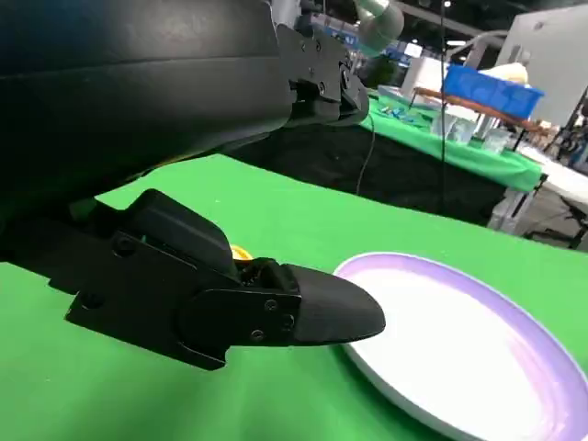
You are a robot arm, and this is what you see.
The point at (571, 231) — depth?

3325 millimeters

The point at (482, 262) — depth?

482 millimeters

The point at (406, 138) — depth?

855 millimeters

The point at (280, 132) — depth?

821 millimeters

